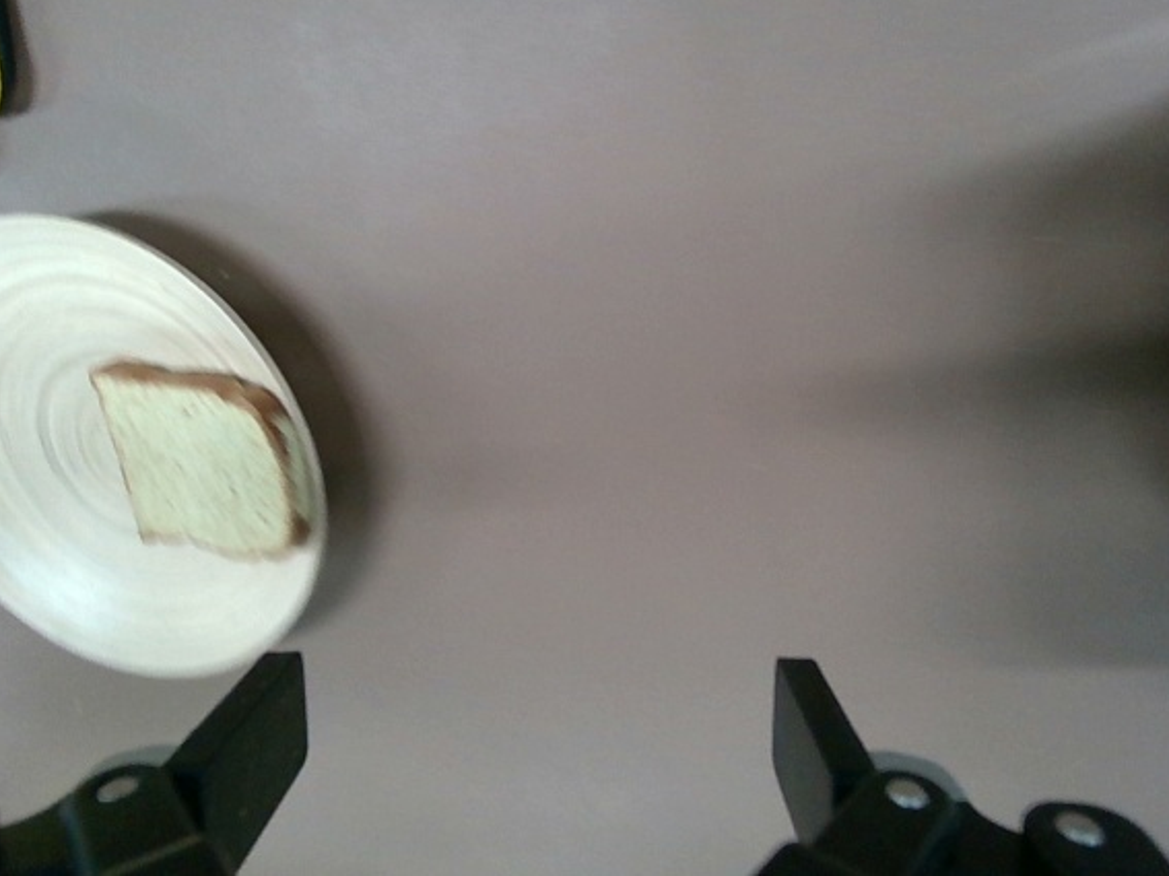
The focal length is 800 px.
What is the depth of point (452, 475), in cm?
46.5
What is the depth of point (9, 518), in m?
0.527
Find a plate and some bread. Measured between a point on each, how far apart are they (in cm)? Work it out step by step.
Plate: pixel (42, 297), depth ≈ 45.7 cm
Bread: pixel (207, 444), depth ≈ 43.8 cm
Difference across the image ≈ 13.5 cm
Depth difference = 45.7 - 43.8 = 1.9 cm
Distance = √(difference across the image² + depth difference²) = √(13.5² + 1.9²) = 13.6 cm
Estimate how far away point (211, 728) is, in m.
0.120
